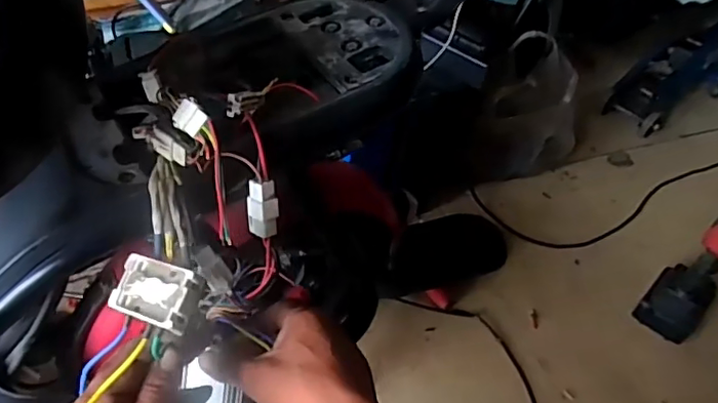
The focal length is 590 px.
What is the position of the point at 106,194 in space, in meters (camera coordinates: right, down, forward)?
(-0.181, -0.005, 0.396)

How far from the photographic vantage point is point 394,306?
1.01 m

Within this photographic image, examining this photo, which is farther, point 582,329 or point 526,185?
point 526,185

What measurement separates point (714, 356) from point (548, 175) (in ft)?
1.35

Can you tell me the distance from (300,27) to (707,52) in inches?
43.83

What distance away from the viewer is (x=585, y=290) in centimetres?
106.9

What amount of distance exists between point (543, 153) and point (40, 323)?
0.95m

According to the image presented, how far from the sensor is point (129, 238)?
411mm

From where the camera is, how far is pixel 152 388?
0.37 metres

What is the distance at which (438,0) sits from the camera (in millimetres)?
531

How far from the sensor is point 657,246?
1.16 meters

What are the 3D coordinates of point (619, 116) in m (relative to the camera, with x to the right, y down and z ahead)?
(0.546, -0.187, 1.377)

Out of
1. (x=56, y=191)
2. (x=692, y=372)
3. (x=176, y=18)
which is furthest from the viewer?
(x=692, y=372)

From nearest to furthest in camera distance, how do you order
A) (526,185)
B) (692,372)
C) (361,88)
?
(361,88) < (692,372) < (526,185)

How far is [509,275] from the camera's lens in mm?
1077

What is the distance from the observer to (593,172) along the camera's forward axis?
127.9cm

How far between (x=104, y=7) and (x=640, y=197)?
3.436 feet

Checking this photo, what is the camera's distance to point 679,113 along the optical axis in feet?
4.58

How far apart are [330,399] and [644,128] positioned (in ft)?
3.79

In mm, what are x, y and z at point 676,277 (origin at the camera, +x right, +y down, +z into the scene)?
(466, 112, 989)

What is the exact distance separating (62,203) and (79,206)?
0.039ft

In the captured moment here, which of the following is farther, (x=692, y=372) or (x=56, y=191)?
(x=692, y=372)
